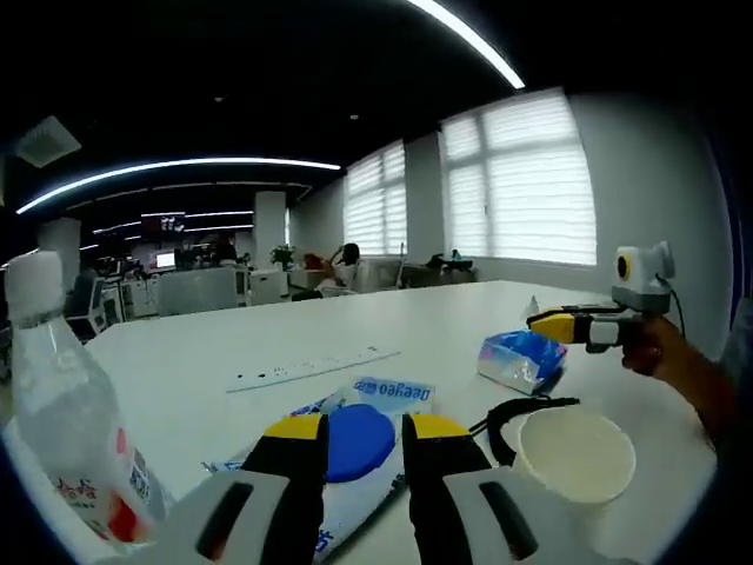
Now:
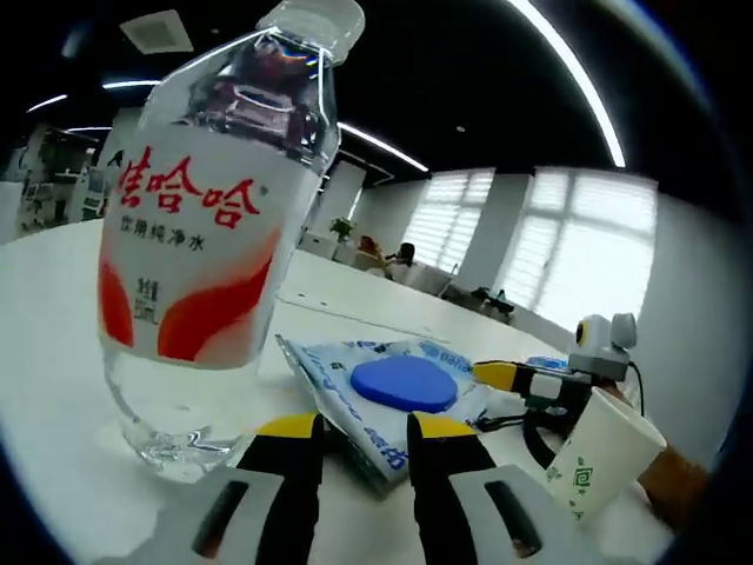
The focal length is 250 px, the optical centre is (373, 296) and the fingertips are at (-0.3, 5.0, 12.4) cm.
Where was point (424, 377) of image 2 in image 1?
[359, 430]
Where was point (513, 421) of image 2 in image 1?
[482, 426]
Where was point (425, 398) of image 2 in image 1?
[361, 458]
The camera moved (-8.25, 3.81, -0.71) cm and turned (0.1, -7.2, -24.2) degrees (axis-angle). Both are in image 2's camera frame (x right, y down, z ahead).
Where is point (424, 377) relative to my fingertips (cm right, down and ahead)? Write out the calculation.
In image 1: (359, 430)
Lens distortion: too large to triangulate
Depth ~ 19.1 cm
Right of the camera ~ 4.1 cm
Down from the camera ~ 6.5 cm
From the fingertips = (right, down, depth) - fingertips = (4.1, 6.5, 19.1) - (-0.3, 5.0, 12.4) = (4.4, 1.5, 6.7) cm
If I closed now, would that point be between the fingertips? no
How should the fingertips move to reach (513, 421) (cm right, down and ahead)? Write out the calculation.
In image 1: (482, 426)
Lens distortion: too large to triangulate
Depth ~ 20.0 cm
Right of the camera ~ 14.2 cm
Down from the camera ~ 12.7 cm
From the fingertips = (right, down, depth) - fingertips = (14.2, 12.7, 20.0) - (-0.3, 5.0, 12.4) = (14.5, 7.7, 7.6) cm
If I closed now, would that point be between the fingertips? no
